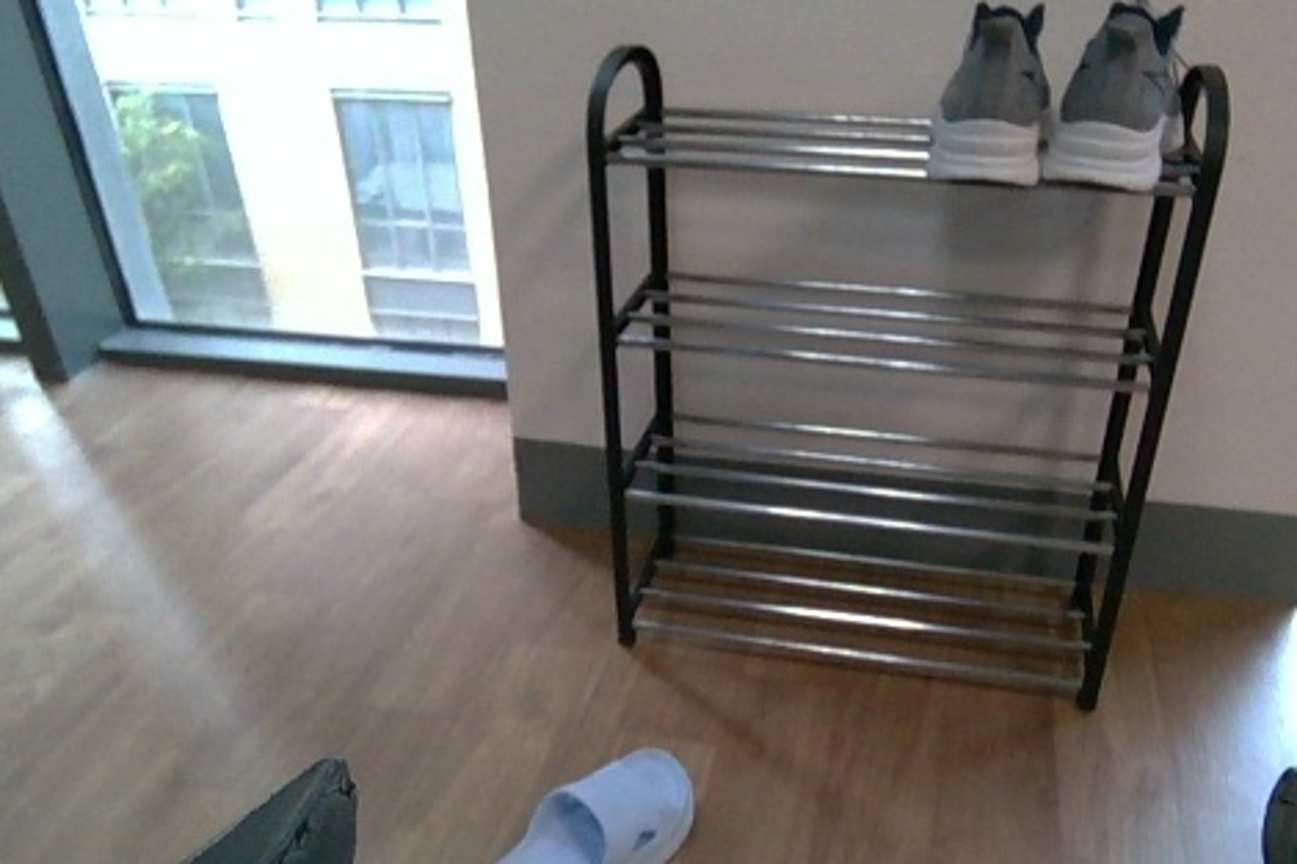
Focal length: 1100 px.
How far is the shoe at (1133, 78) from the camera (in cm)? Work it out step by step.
True size ≈ 11.8 cm
Edge pixels: (1105, 184), (1151, 11)
Apparent size = √((1151 - 1105)² + (184 - 11)²) = 179 px
Depth = focal length · true size / apparent size = 1100 · 11.8 / 179 = 72.5 cm
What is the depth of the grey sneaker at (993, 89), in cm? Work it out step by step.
True size ≈ 12.1 cm
Edge pixels: (982, 178), (1004, 5)
Apparent size = √((1004 - 982)² + (178 - 5)²) = 174 px
Depth = focal length · true size / apparent size = 1100 · 12.1 / 174 = 76.5 cm
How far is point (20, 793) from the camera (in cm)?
87.6
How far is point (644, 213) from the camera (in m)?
1.05
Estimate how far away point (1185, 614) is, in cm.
106.4
